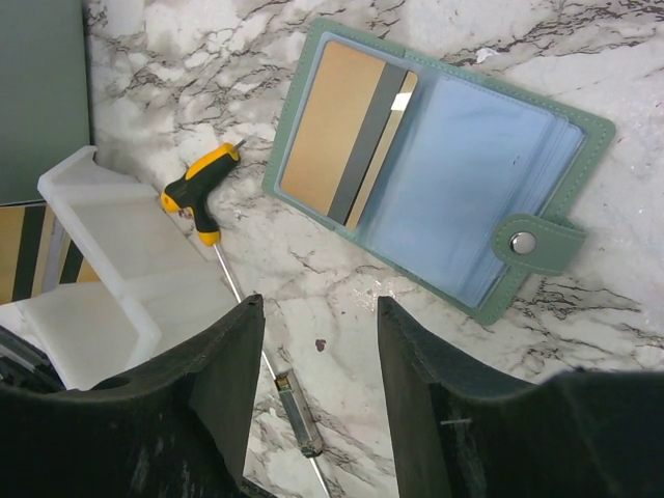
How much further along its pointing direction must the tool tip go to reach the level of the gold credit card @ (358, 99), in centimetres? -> 11.3
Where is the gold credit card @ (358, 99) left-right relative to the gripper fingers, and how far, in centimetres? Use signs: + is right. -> 1.8
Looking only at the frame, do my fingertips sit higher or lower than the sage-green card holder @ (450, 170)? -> lower
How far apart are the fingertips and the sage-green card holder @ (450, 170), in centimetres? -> 9.4
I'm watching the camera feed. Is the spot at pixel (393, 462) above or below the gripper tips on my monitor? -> below
